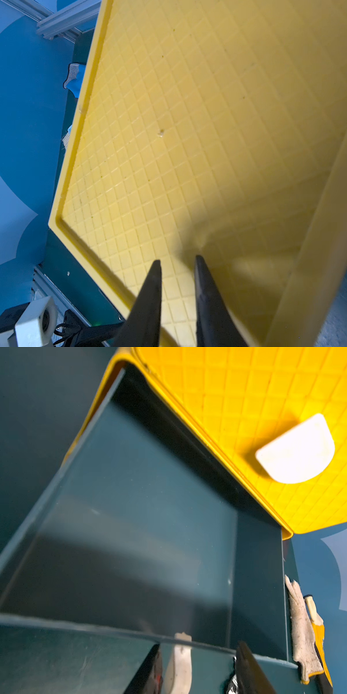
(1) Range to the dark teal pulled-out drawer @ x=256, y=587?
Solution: 0.189 meters from the camera.
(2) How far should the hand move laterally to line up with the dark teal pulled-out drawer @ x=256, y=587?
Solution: Best guess: 0.055 meters right.
